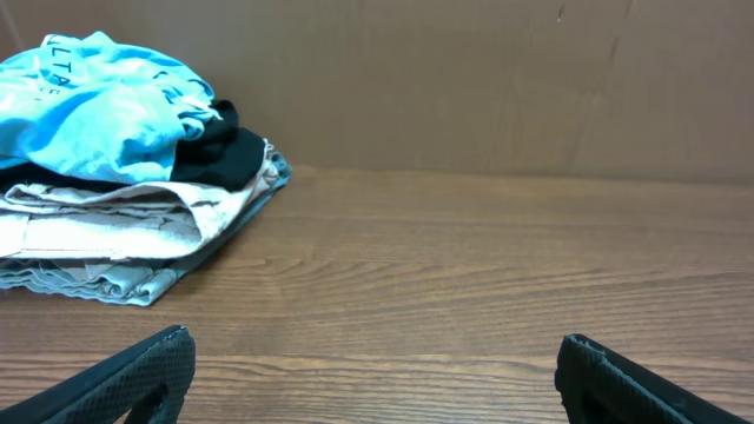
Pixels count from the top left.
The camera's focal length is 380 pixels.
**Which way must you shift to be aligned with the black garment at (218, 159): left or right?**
Left.

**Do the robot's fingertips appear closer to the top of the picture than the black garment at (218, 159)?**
No.

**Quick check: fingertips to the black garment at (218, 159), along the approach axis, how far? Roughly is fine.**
~31 cm.

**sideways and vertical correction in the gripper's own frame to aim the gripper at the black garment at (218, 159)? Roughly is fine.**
17 cm left, 5 cm down.

